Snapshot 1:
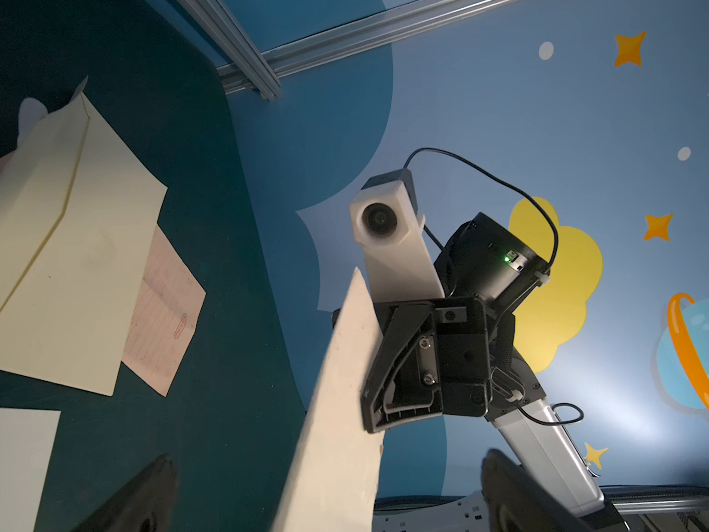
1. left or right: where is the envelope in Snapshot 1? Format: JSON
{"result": "left"}
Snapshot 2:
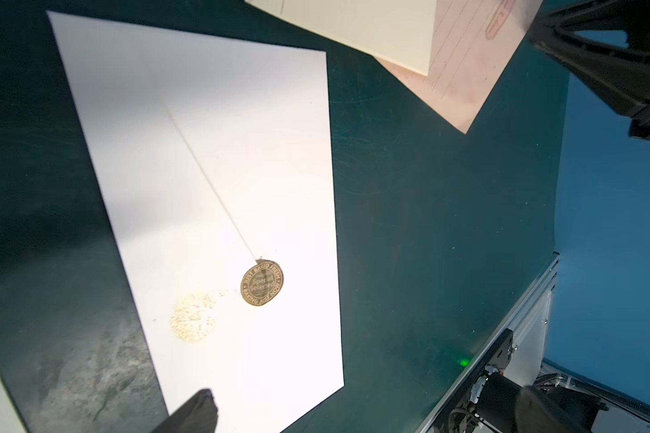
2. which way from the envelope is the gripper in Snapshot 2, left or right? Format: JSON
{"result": "right"}
